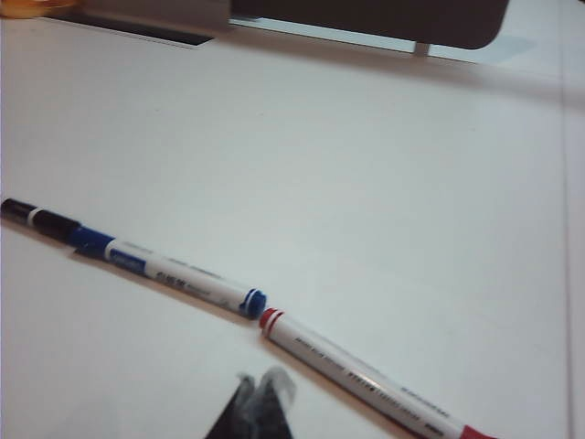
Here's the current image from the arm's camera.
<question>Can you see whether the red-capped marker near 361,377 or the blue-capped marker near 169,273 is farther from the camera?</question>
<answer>The more distant is the blue-capped marker.</answer>
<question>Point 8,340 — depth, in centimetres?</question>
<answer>It's 22.9 centimetres away.</answer>
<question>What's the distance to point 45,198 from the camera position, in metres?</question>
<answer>It's roughly 0.333 metres from the lens.</answer>
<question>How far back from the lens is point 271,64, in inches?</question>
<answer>23.5 inches or so.</answer>
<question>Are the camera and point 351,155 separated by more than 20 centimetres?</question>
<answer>Yes</answer>
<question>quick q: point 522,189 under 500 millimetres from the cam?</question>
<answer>Yes</answer>
